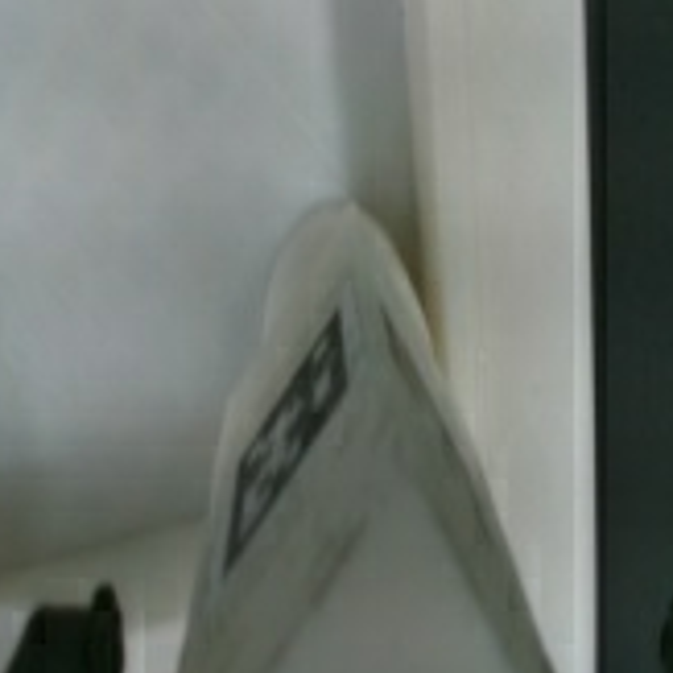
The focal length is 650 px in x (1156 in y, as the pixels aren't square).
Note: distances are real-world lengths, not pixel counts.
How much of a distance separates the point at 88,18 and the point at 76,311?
0.110 feet

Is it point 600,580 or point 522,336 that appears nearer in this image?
point 522,336

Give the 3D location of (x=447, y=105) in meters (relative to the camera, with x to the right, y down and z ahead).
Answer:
(0.019, -0.022, 0.109)

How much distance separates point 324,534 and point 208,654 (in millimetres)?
16

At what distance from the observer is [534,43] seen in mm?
108

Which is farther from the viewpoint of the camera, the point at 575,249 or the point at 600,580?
the point at 600,580

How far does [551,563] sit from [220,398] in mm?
70

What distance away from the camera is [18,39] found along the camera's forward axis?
0.418 feet

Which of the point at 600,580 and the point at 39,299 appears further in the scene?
the point at 600,580

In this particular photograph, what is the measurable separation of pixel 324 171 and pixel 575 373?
0.177ft

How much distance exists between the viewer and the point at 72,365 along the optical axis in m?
0.138

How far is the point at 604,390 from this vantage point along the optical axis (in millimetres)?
151

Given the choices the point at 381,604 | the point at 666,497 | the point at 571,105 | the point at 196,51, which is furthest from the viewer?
the point at 666,497

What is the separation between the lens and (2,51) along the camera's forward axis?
0.128 m

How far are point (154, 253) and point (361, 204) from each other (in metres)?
0.043

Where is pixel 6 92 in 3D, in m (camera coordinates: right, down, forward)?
(-0.065, -0.027, 0.129)

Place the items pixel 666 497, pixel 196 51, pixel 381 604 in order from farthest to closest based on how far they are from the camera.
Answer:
1. pixel 666 497
2. pixel 196 51
3. pixel 381 604

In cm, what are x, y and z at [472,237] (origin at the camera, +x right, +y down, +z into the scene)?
(2.4, -1.0, 11.3)

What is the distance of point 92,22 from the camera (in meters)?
0.128

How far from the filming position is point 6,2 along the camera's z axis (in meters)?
0.126

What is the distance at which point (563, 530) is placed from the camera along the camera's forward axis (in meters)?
0.123

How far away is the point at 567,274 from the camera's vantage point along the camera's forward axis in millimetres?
114

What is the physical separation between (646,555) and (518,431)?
6.0 cm
